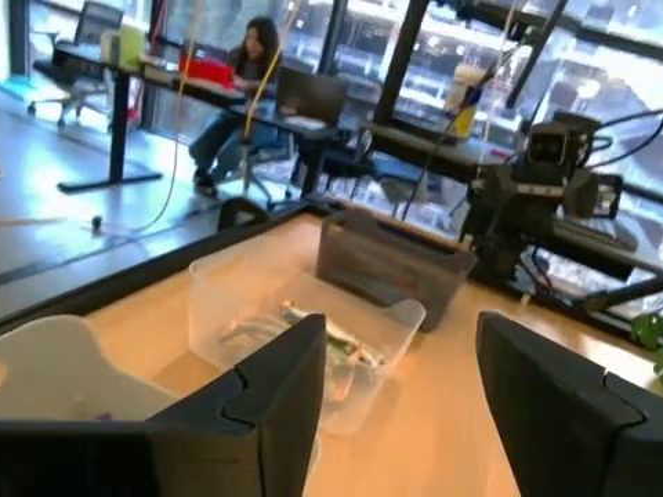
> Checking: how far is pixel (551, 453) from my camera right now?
7 cm.
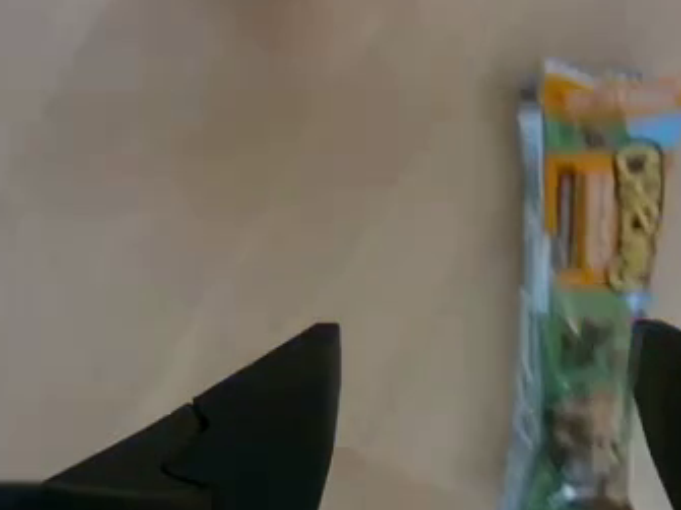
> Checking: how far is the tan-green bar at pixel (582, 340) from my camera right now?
15 cm.
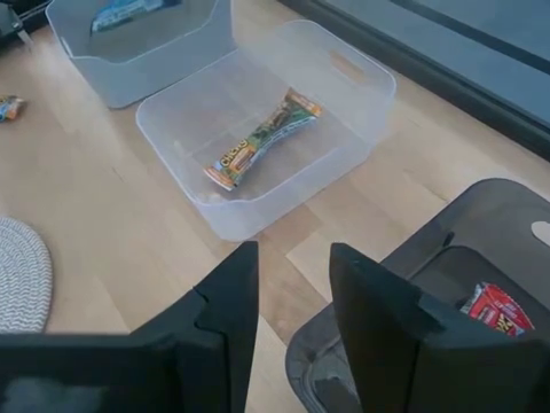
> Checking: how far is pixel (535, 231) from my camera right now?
26 cm.
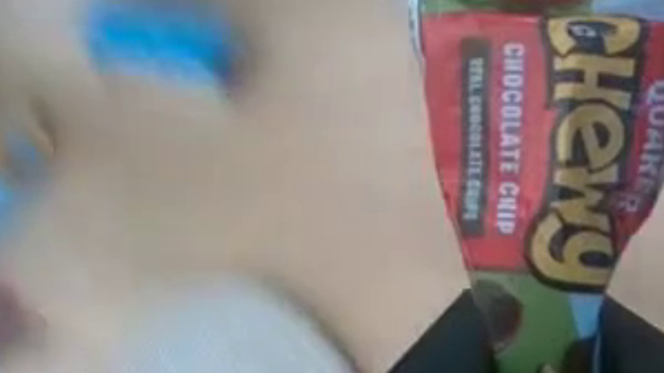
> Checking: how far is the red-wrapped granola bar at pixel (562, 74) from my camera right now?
7 cm.
